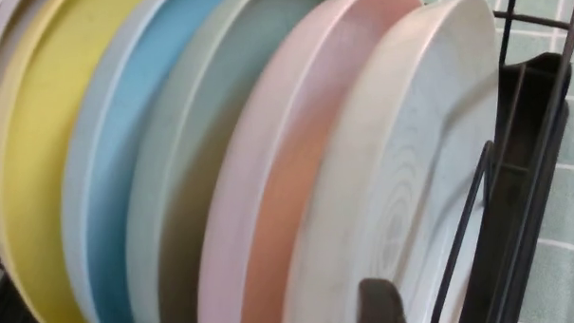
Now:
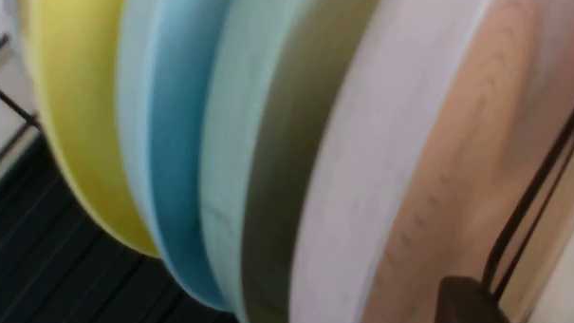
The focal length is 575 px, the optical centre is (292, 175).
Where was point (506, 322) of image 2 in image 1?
on the gripper
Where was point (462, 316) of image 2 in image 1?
on the gripper
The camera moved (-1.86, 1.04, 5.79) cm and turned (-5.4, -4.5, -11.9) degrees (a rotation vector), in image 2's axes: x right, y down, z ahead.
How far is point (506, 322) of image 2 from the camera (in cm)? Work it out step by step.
Match in image 1: it moves with the camera, so can't triangulate
Depth ≈ 9.4 cm
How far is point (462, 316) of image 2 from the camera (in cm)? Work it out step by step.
Match in image 1: it moves with the camera, so can't triangulate
Depth ≈ 9.7 cm
